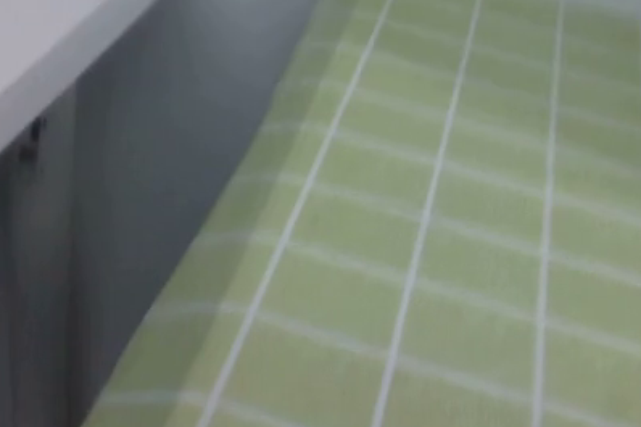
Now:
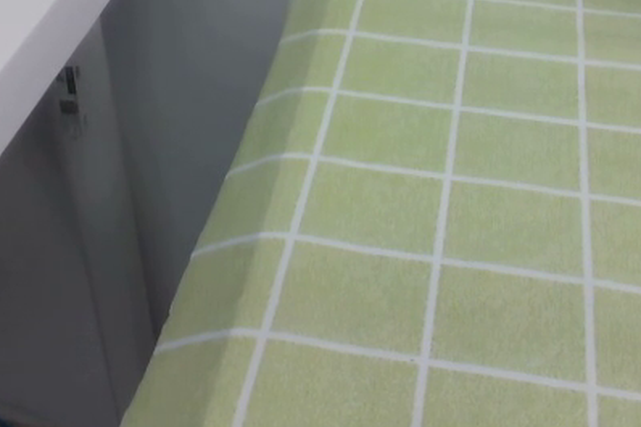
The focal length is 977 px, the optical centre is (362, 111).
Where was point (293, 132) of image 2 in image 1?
[265, 214]
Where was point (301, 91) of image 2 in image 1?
[277, 177]
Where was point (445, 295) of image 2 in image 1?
[396, 395]
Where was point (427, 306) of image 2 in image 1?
[377, 403]
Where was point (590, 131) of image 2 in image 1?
[551, 261]
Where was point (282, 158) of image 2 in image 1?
[250, 237]
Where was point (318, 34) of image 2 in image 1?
[298, 128]
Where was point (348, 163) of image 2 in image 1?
[316, 252]
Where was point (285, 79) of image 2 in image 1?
[263, 163]
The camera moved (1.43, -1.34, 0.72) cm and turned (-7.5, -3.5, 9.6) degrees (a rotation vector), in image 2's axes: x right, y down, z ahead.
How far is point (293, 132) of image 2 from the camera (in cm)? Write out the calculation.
Same point in image 1: (265, 214)
Lens distortion: small
Corrected for the turn = (265, 214) rotated by (7.5, 3.5, -9.6) degrees = (333, 96)
Shift in x = 333 - 293 = 40 px
Pixels from centre = 333 - 362 = -29 px
Depth = (focal length * move right - pixels from centre * move ahead) / shift = (977 * 1.43 - (-29) * 0.72) / 40 = (1397.11 - (-20.88)) / 40 = 1417.99 / 40 = 35.4 cm
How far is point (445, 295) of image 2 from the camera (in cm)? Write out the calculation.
Same point in image 1: (396, 395)
Lens distortion: small
Corrected for the turn = (396, 395) rotated by (7.5, 3.5, -9.6) degrees = (489, 248)
Shift in y = 248 - 295 = -47 px
Pixels from centre = 248 - 111 = 137 px
Depth = (focal length * move down - pixels from centre * move ahead) / shift = (977 * (-1.34) - 137 * 0.72) / (-47) = (-1309.18 - 98.64) / (-47) = -1407.82 / (-47) = 30.0 cm
